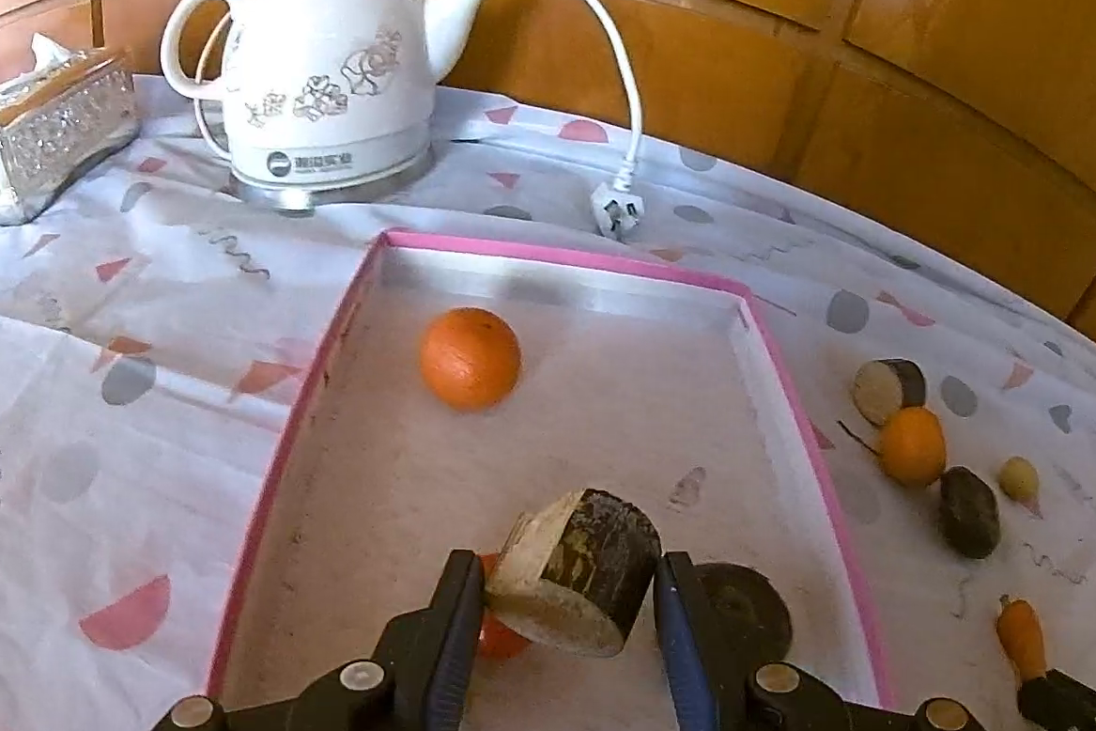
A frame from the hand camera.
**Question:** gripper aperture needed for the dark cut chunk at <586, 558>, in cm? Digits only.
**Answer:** 3.0

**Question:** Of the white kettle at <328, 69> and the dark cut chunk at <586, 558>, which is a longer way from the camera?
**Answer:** white kettle

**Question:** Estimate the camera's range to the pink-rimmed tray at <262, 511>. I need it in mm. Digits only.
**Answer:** 149

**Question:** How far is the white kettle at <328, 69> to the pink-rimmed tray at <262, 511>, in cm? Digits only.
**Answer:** 25.8

